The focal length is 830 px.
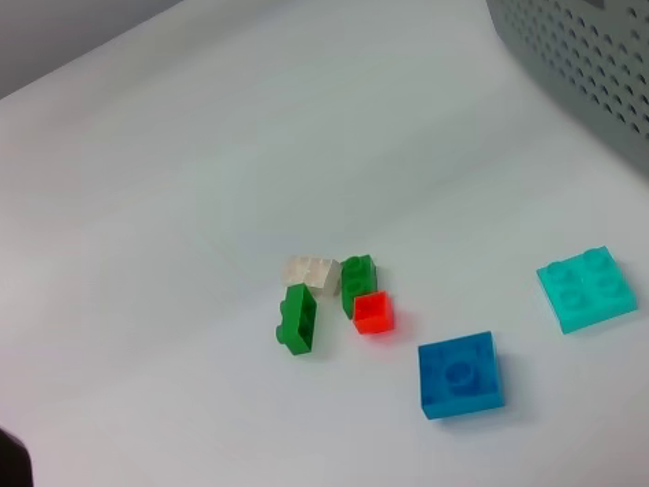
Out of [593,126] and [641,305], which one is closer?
[641,305]

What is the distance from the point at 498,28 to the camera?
504 mm

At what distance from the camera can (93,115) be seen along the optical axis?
67.2 cm

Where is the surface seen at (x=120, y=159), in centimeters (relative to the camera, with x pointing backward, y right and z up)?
(-60.4, -14.7, 6.1)

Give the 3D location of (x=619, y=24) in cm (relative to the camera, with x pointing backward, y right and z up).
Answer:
(-32.8, 11.8, 8.8)

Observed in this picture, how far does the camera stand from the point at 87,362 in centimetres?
45.6

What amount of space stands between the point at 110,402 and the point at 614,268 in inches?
9.92

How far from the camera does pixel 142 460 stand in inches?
15.41

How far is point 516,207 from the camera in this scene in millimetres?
414

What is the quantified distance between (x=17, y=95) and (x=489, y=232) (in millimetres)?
518

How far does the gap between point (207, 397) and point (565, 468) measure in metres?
0.173

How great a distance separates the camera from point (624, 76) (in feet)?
1.130

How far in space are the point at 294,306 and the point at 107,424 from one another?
0.110m

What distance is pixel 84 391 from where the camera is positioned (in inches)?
17.33

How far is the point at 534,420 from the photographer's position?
0.327 metres

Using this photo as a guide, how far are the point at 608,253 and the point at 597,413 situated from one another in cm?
7.5

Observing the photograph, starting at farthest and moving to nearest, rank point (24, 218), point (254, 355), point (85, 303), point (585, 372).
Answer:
point (24, 218), point (85, 303), point (254, 355), point (585, 372)

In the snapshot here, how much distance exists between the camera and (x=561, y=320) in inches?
13.53

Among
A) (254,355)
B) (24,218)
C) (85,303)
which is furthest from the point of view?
(24,218)

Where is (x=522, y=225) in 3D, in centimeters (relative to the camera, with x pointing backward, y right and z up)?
(-40.4, 9.7, 0.9)

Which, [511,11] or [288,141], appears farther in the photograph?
[288,141]

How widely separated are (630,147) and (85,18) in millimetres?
619
